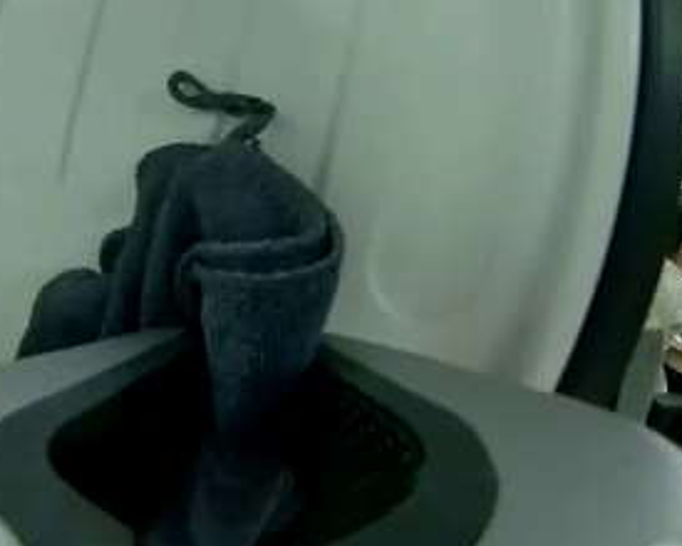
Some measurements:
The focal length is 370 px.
Question: Camera-to-cloth at 234,316 range?
Answer: 84 millimeters.

Question: I'd like the distance from the camera to the spot at 390,142.
Answer: 114 millimeters.

Question: Find the depth of the spot at 184,313.
Answer: 99 millimeters.

